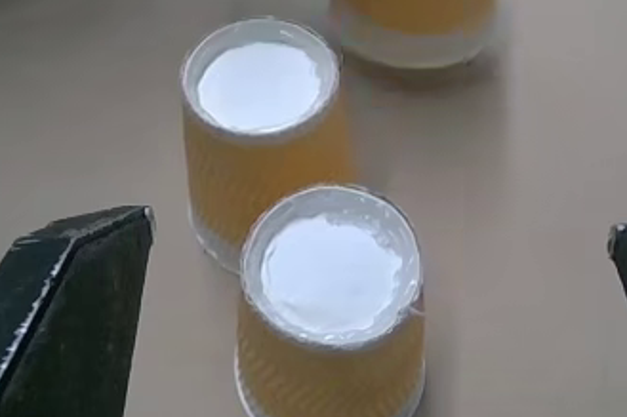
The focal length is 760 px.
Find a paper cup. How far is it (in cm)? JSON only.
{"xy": [330, 339], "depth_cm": 20.4}
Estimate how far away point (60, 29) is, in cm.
37.4
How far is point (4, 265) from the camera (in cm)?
7.2
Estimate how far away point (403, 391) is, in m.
0.244
